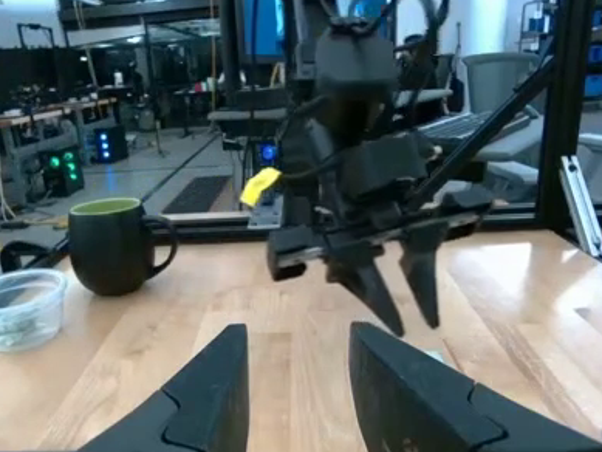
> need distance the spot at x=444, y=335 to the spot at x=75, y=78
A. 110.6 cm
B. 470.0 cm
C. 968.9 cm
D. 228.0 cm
B
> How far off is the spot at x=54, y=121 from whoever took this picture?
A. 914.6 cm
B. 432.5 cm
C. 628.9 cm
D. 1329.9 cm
B
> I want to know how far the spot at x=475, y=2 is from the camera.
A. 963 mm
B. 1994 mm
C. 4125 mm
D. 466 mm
C
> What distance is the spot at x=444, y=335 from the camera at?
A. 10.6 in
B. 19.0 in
B
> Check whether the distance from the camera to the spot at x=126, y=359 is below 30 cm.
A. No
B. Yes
A
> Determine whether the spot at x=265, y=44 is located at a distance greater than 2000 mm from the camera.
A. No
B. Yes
A
